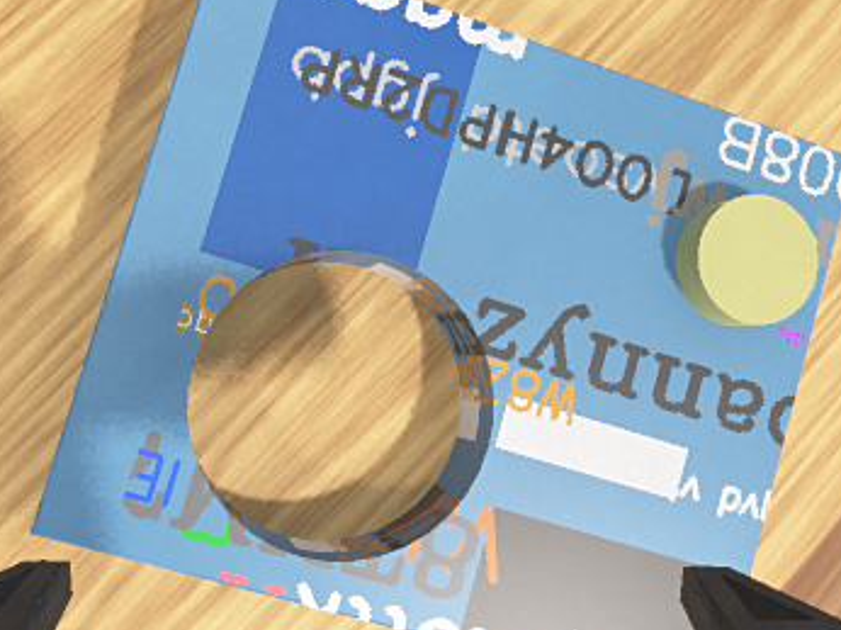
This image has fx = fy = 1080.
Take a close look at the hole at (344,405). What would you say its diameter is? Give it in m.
0.05 m.
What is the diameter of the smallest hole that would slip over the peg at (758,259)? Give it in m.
0.02 m.
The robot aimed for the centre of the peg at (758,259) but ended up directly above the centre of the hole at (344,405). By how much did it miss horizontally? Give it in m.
0.07 m.
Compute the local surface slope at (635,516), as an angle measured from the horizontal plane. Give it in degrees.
0°.
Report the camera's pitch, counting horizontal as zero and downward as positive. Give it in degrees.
77°.
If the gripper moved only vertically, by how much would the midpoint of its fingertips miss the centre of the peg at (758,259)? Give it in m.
0.08 m.
